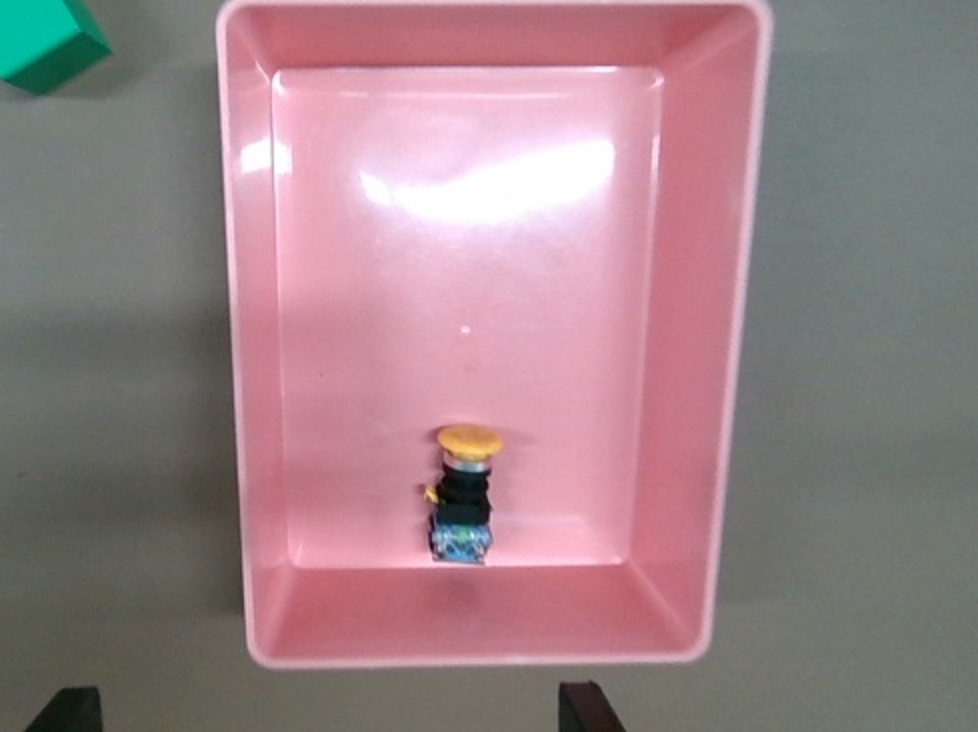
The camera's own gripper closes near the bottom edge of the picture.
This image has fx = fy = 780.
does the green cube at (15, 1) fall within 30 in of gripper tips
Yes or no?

yes

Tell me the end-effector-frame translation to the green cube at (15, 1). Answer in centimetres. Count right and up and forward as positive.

[-16.5, 23.5, 23.8]

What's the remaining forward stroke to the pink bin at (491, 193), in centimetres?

29.7

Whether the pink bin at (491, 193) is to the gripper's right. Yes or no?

yes

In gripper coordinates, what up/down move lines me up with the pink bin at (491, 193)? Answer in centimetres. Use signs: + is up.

15.3

